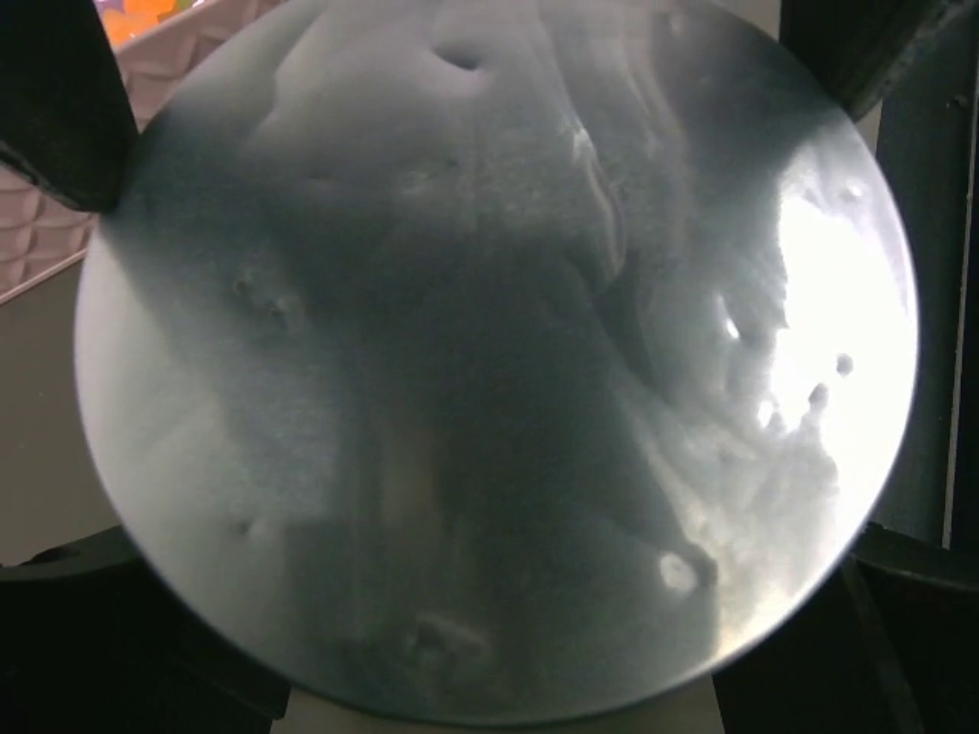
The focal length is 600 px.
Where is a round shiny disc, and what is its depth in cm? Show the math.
Position in the image: (497, 317)
Edge pixels: (78, 362), (915, 362)
Size in the image = 915 - 78 = 837 px
Real size: about 8.1 cm
Distance = focal length * real size / size in the image = 600 * 8.1 / 837 = 5.8 cm
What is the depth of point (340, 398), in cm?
5.7
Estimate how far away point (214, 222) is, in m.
0.060
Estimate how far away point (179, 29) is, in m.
0.135
